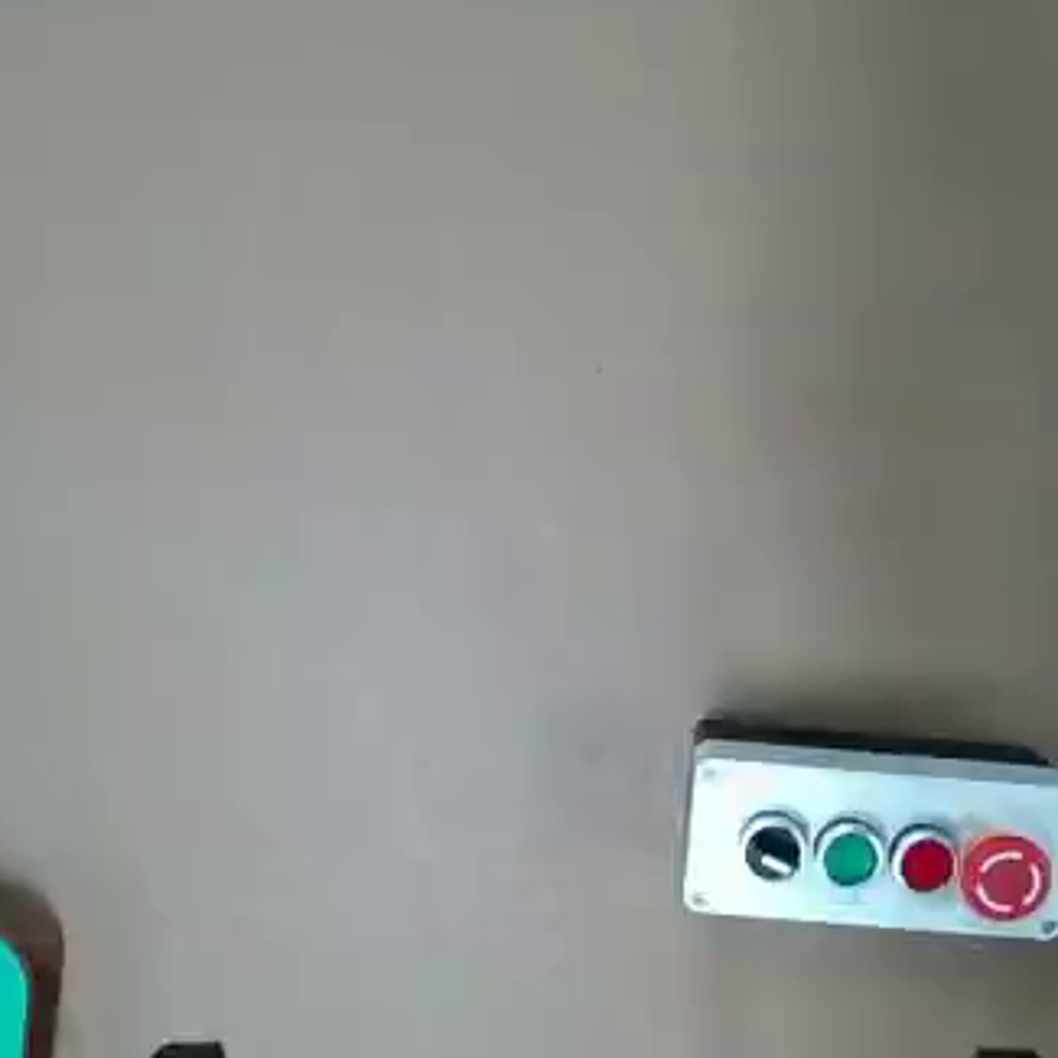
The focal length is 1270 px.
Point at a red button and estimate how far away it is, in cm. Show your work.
Location: (1007, 870)
Opposite edges: (961, 877), (1049, 877)
Apparent size = 1049 - 961 = 88 px
True size ≈ 3.7 cm
Depth = focal length · true size / apparent size = 1270 · 3.7 / 88 = 53.4 cm
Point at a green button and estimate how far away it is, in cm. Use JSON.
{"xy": [848, 854], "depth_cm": 54.4}
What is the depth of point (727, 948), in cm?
63.4
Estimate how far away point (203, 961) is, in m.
0.63
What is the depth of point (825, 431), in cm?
58.3
